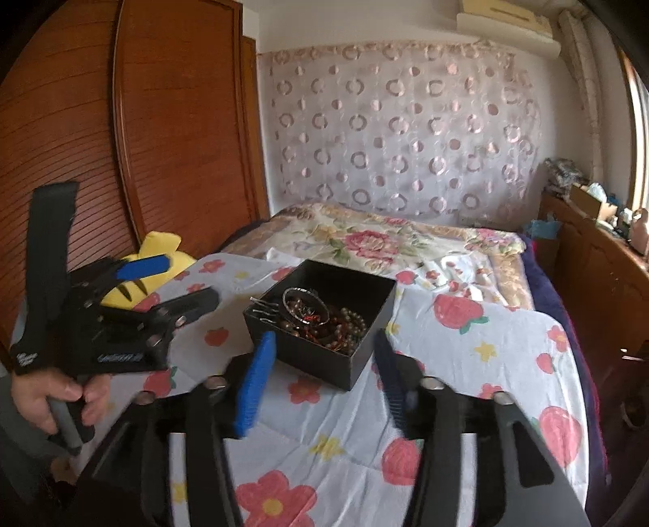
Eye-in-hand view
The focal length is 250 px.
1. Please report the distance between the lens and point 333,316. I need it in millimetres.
299 mm
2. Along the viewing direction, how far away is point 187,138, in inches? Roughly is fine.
33 in
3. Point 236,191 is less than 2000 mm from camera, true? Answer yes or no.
yes
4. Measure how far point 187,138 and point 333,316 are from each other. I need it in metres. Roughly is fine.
1.01 m
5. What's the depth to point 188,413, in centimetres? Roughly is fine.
6 cm
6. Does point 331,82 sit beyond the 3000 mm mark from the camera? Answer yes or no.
no
